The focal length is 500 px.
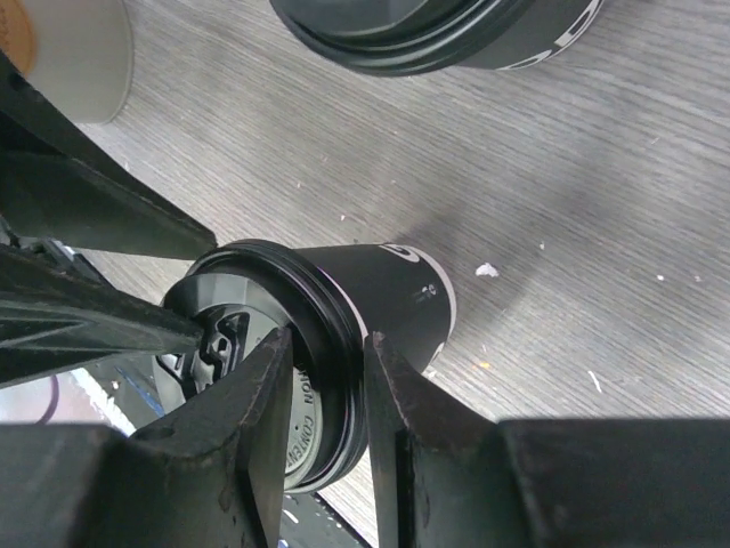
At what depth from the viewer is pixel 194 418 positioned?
0.079 meters

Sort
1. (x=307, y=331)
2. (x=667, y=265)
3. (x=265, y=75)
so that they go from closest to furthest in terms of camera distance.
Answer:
1. (x=307, y=331)
2. (x=667, y=265)
3. (x=265, y=75)

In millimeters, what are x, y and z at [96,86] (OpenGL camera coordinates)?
(-184, 129, -328)

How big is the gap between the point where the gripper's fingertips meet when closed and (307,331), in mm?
9

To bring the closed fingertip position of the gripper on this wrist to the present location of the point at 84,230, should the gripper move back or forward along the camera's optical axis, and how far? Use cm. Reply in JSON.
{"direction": "forward", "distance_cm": 2.5}

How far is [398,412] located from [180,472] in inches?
1.75

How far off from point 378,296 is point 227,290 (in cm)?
5.1

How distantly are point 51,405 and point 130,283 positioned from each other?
235mm

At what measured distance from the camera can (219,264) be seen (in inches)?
6.45

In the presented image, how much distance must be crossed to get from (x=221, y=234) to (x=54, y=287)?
19.5 centimetres

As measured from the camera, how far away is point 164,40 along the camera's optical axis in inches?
12.52

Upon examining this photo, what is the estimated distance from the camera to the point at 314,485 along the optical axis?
0.152 m

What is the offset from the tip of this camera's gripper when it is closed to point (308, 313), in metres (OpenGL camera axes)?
(-0.006, 0.008, 0.003)

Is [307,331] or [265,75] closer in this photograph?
[307,331]

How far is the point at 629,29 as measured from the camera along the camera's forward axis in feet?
0.604

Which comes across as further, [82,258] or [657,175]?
[82,258]

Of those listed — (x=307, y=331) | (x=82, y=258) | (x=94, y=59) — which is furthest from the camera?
(x=82, y=258)

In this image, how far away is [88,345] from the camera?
15.8 cm

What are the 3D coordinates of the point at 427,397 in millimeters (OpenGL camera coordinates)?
(11, -23, -92)

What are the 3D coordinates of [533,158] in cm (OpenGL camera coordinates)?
(7.0, 4.8, -21.0)

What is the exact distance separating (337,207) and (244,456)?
208 millimetres

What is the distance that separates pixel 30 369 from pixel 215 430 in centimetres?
12.0

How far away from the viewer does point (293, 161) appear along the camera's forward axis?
0.915 ft

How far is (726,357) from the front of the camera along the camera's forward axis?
0.187 meters

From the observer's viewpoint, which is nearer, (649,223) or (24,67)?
(649,223)

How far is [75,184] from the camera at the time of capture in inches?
6.05

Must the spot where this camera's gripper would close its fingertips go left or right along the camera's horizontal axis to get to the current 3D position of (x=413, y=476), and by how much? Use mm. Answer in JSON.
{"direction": "right", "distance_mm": 17}
